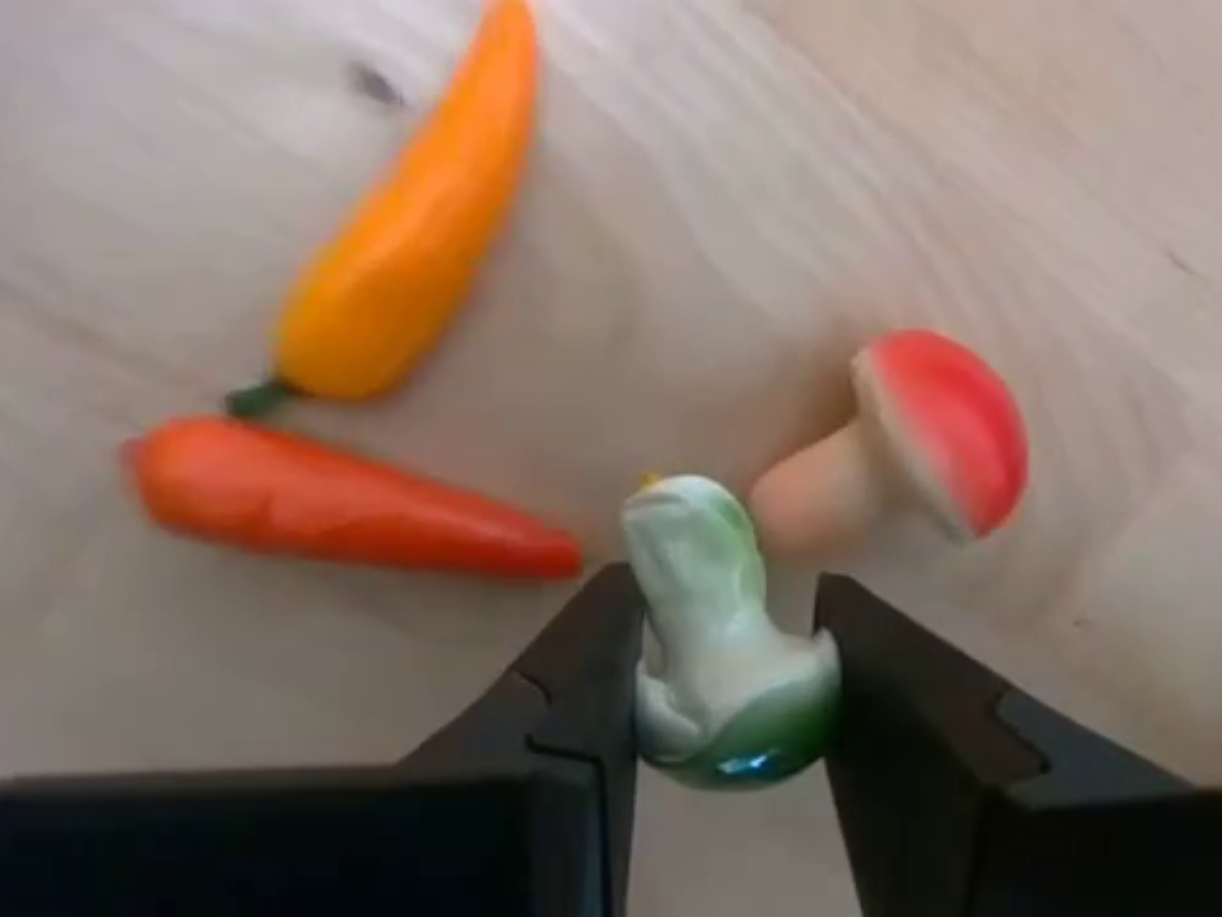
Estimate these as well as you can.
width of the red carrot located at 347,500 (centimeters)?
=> 1.2 centimeters
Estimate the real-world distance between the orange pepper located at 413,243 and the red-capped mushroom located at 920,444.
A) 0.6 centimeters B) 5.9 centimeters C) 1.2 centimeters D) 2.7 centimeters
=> B
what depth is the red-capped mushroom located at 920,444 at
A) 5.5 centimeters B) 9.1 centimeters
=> B
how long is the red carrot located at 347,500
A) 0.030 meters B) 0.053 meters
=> B
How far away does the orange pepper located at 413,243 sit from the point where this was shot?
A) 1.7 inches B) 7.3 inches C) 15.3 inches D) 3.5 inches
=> D
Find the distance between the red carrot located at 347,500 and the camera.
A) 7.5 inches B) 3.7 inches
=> B
